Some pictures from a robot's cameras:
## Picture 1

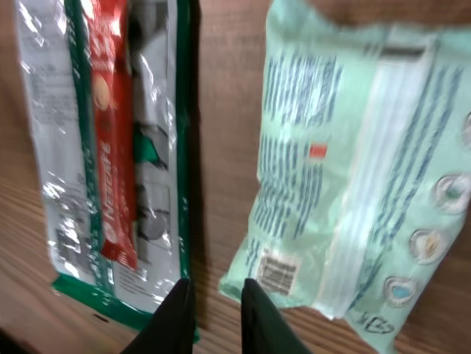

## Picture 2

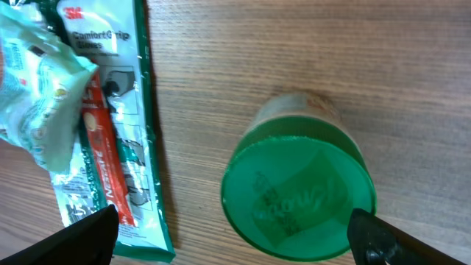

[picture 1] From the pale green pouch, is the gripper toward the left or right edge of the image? left
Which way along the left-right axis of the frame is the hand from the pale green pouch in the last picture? right
